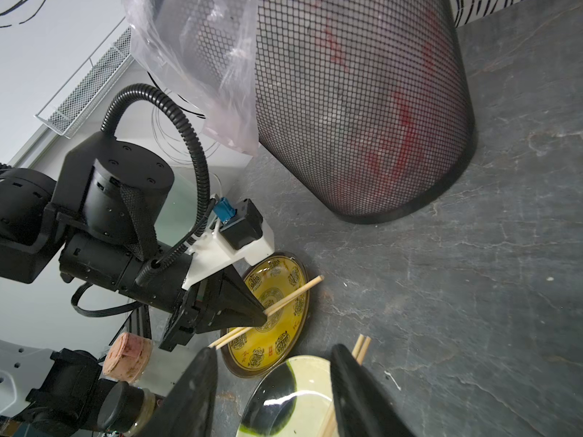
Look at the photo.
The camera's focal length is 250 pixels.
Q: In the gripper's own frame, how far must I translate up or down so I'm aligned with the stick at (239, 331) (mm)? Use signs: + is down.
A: 156
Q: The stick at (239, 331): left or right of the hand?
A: left
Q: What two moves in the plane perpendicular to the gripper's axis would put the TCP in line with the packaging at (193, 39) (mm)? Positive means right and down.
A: [-53, -113]
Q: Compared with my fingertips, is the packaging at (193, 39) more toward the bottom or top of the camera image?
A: top
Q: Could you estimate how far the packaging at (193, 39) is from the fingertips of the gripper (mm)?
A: 177
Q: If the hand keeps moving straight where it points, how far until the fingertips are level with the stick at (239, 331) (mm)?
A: 141
